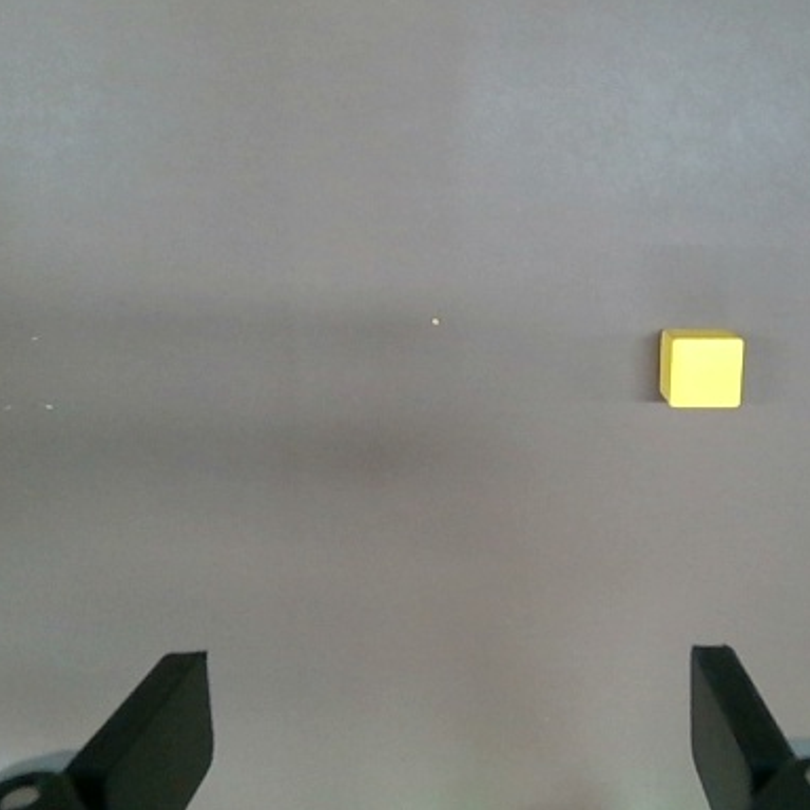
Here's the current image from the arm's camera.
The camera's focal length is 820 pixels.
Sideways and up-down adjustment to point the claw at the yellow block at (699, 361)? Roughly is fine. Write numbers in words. right fifteen centimetres, up two centimetres
